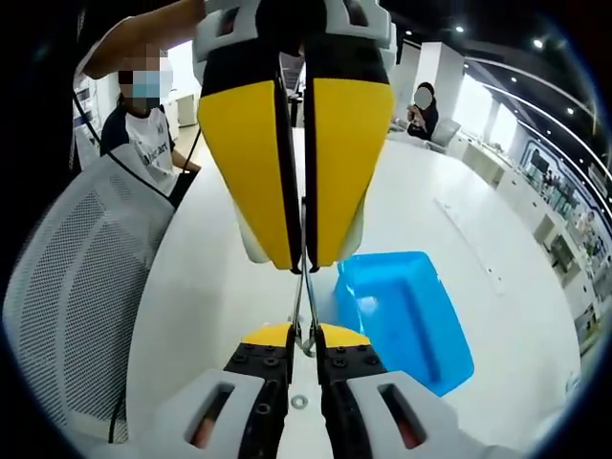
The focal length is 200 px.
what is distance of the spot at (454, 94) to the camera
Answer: The spot at (454, 94) sits about 243.6 centimeters away.
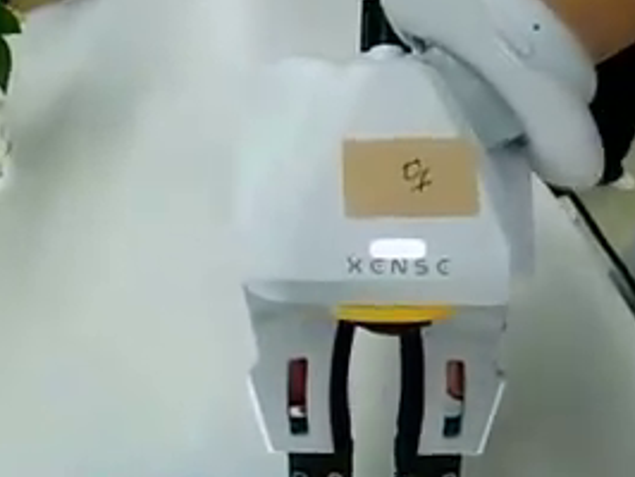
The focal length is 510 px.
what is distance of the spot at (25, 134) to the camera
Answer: The spot at (25, 134) sits about 57.1 centimeters away.
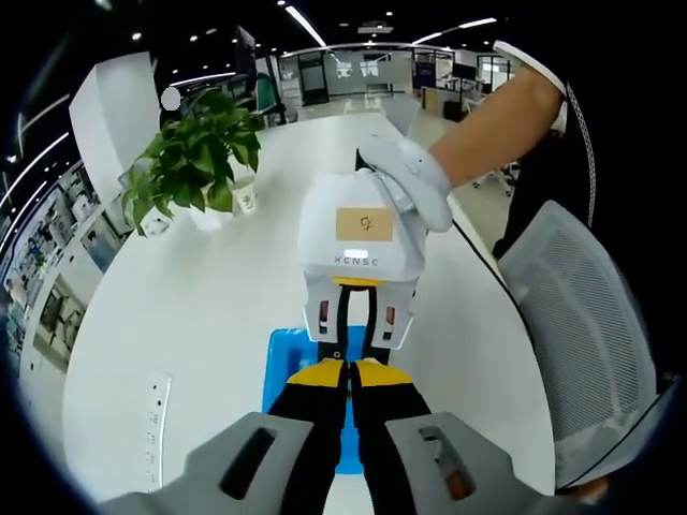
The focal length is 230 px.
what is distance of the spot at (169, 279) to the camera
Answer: The spot at (169, 279) sits about 41.1 centimeters away.
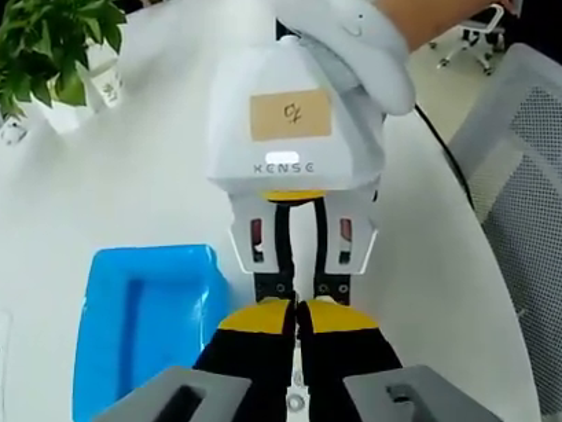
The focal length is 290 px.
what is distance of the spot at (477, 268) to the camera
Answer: The spot at (477, 268) sits about 21.8 centimeters away.
